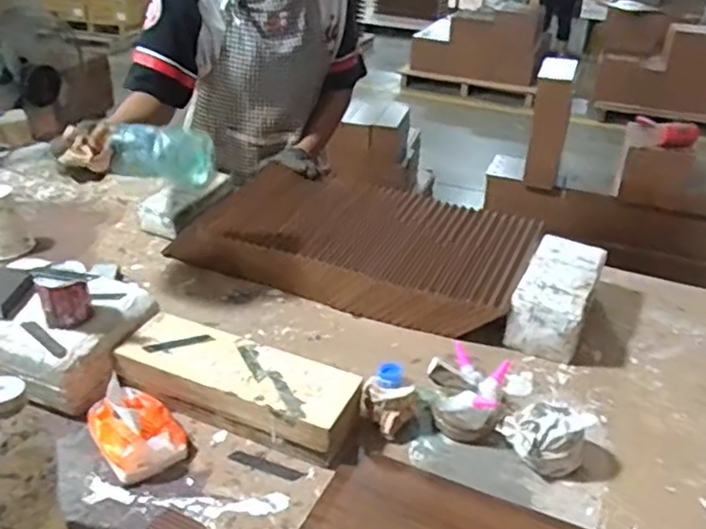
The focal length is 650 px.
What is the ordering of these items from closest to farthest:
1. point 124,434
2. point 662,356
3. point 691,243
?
1. point 124,434
2. point 662,356
3. point 691,243

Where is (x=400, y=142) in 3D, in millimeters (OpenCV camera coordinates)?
(201, -510, 2725)

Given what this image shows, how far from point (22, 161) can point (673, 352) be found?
1504 millimetres

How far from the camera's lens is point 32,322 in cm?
88.0

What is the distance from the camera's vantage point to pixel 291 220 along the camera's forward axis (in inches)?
46.82

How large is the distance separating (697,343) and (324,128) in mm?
917

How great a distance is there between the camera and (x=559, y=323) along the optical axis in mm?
985

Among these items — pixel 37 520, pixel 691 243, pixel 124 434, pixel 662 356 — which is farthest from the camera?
pixel 691 243

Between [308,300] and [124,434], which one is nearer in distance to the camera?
[124,434]

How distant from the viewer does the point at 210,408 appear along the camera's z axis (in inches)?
34.91

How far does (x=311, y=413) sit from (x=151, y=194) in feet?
2.240

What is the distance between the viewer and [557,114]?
7.852 feet

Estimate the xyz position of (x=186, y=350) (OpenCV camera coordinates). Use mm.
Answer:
(-235, 121, 919)

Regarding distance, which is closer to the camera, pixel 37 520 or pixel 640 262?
pixel 37 520

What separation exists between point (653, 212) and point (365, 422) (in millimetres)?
1901

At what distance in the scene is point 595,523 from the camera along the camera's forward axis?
2.570 feet

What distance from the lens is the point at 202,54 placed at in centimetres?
133.0

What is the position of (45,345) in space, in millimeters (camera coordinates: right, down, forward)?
(-410, 108, 866)

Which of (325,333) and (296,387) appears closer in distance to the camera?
(296,387)

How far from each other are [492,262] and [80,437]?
69.3 centimetres

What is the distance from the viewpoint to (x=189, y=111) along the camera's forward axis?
140.5 centimetres

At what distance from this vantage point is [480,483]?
83.1cm

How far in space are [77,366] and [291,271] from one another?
0.398 meters
